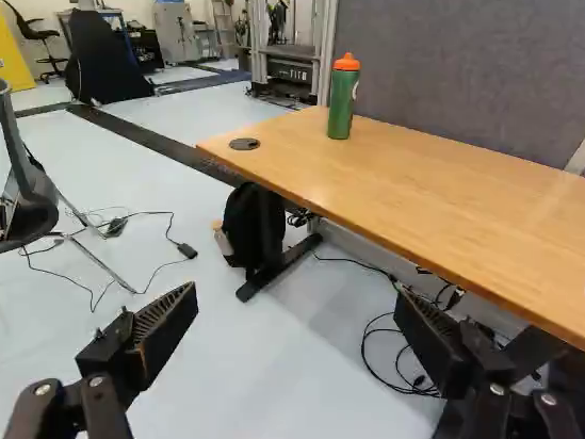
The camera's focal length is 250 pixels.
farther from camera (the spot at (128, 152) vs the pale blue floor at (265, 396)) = spot at (128, 152)
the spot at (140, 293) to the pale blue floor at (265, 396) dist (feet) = 2.4
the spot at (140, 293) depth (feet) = 3.8
